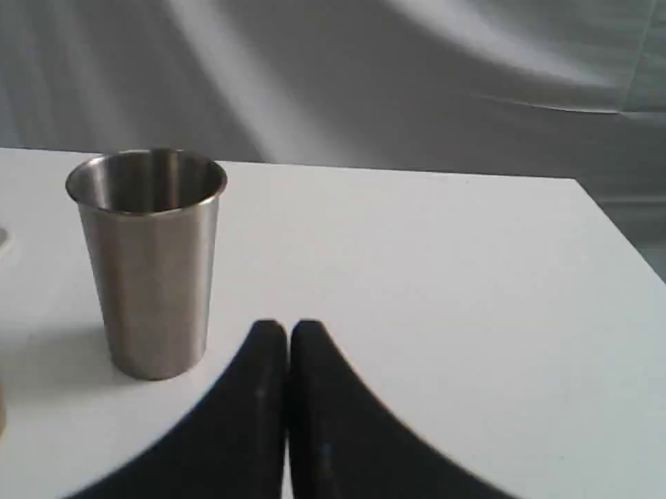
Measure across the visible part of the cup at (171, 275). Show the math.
True size ≈ 14.0 cm
Endpoints: (137, 150), (195, 364)
Size in the image = √((195 − 137)² + (364 − 150)²) = 222 px
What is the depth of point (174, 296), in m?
0.357
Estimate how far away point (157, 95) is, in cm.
95.7
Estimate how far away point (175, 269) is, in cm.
34.7
